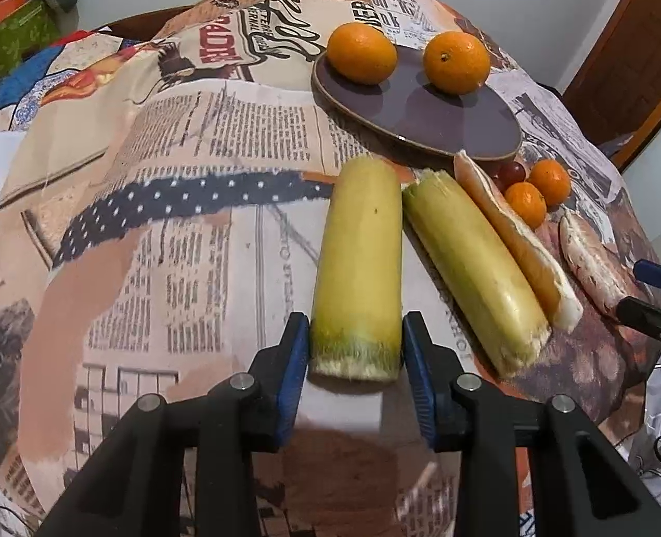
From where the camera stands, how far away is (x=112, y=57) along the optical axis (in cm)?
22.6

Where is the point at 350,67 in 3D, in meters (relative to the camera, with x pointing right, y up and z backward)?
(0.014, 0.163, -0.223)

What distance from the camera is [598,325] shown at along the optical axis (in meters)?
0.15

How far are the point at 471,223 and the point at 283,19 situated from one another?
378 mm

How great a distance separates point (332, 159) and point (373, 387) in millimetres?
135

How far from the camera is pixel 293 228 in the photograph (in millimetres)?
158

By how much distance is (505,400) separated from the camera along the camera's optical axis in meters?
0.07

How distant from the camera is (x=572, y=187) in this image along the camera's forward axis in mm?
226

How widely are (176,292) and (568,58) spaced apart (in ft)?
8.60

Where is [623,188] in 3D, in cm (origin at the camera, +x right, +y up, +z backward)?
(41.7, 10.5, -30.1)

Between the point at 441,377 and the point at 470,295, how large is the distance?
0.07m

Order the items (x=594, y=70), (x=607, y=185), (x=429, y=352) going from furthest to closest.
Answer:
1. (x=594, y=70)
2. (x=607, y=185)
3. (x=429, y=352)

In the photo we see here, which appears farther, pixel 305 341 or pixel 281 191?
pixel 281 191

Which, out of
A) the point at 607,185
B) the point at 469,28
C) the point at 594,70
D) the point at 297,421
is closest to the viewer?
the point at 297,421

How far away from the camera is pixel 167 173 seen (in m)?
0.16

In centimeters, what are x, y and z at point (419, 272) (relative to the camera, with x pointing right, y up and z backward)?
(4.5, -0.2, -15.8)

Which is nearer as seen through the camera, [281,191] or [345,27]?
[281,191]

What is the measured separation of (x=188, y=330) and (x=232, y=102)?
0.16m

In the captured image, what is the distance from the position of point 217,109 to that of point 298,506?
23.0 cm

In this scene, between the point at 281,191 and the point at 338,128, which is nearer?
the point at 281,191

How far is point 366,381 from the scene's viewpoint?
4.92 inches

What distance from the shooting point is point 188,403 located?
74 mm

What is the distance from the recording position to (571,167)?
0.814 feet
